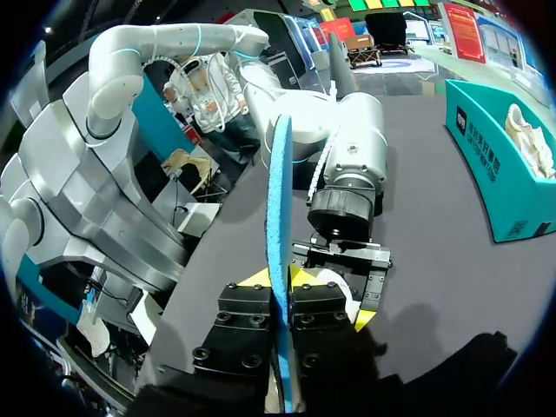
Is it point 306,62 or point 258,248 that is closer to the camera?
point 258,248

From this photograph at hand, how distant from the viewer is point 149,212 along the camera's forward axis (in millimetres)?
606

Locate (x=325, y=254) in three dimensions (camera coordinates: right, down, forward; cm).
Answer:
(5.5, 6.8, 21.9)

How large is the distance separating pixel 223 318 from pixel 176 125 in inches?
104.86

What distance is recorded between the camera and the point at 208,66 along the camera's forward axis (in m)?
0.948

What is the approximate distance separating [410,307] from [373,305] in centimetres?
6.8

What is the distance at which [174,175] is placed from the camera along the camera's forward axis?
1032 mm

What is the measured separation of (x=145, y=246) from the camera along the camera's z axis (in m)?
0.523

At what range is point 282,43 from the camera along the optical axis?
397.3 centimetres

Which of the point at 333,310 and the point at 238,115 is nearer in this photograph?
the point at 333,310

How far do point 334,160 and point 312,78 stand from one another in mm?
5676

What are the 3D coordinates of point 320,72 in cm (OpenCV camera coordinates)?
(127.0, -420.3, 493.7)

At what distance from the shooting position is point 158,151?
185.5cm

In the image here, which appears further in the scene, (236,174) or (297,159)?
(236,174)

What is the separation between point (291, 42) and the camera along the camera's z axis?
4.276m

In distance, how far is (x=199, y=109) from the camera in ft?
3.782

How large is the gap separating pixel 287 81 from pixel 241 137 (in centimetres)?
142.6

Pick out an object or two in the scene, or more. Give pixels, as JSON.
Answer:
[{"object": "insole", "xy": [278, 200]}]
